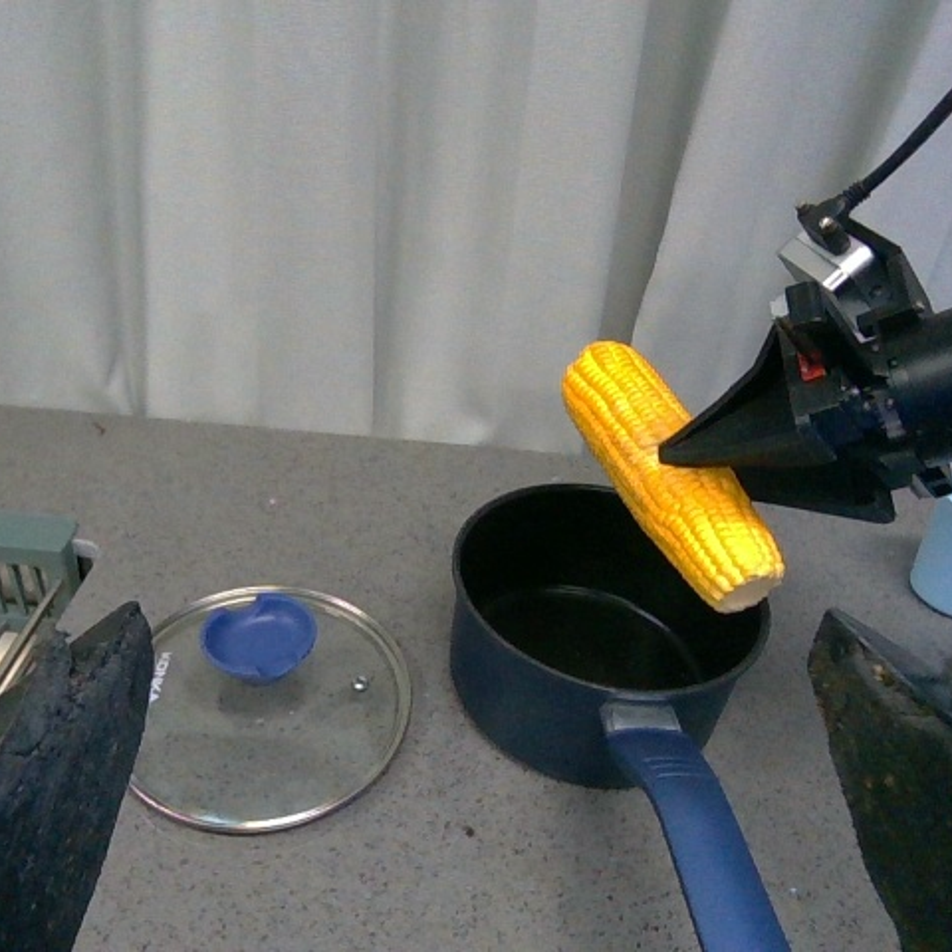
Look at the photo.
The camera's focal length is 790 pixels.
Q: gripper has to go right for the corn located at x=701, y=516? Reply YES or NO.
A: YES
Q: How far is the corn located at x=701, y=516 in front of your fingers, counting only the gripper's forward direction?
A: 19.0 centimeters
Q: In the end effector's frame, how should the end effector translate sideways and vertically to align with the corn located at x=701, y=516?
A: right by 11.0 centimeters, down by 10.1 centimeters
